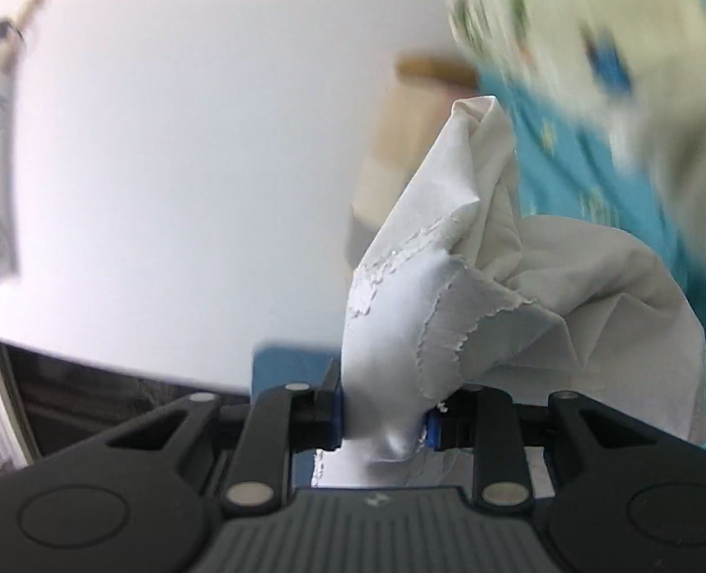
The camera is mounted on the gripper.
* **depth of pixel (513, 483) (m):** 0.059
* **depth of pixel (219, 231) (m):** 1.424
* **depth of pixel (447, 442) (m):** 0.097
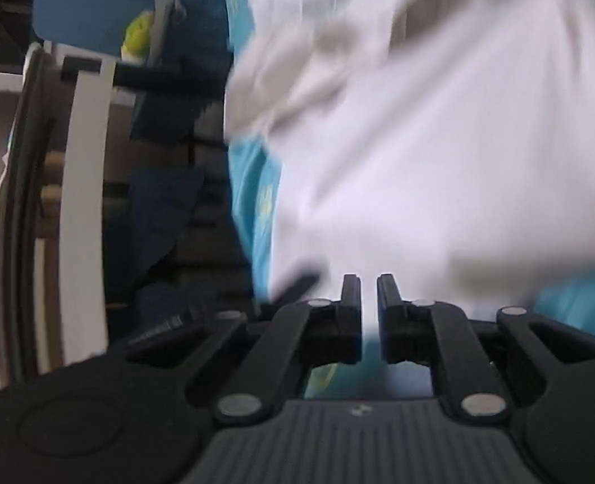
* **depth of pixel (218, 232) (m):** 1.766
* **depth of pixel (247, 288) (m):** 1.436
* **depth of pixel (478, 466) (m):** 0.045
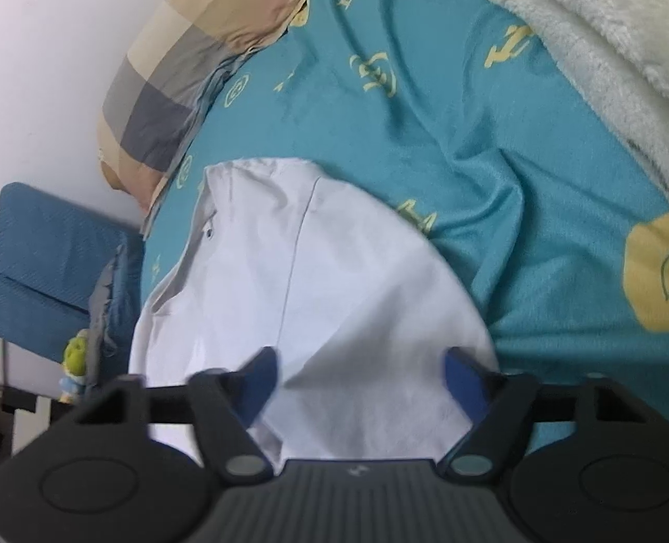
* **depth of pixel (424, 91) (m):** 0.295
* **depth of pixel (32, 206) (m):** 1.025
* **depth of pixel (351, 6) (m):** 0.442
